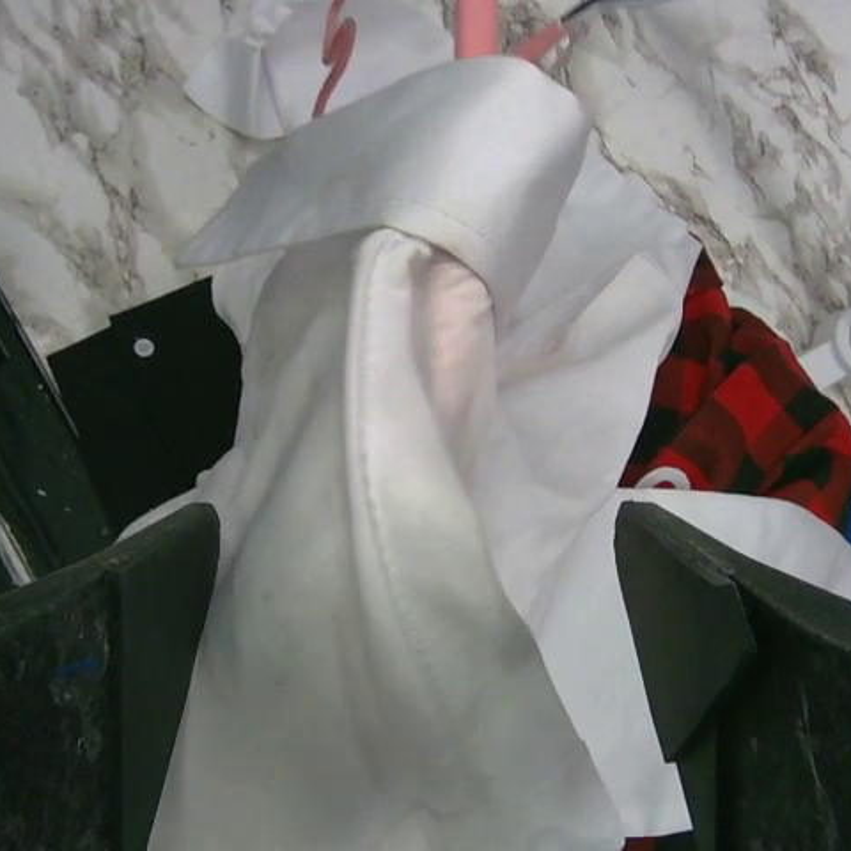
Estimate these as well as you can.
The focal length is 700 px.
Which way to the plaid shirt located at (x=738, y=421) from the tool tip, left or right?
Right.
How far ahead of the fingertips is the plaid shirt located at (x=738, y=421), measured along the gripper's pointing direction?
About 152 mm.
